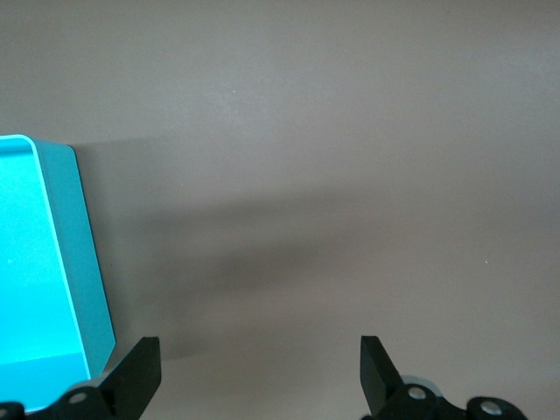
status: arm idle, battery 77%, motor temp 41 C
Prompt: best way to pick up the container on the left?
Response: Open the jaws, straddle one of its side walls from above, and close gently so the wall doesn't flex.

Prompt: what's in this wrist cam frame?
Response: A bright blue open container cut off by the left edge on a plain grey surface, with two black gripper fingers at the bottom.

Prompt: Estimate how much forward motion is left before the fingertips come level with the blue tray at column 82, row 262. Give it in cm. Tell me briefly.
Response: 26.1 cm.

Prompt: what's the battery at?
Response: The battery is at 77%.

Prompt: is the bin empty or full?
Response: Looks empty in the visible part.

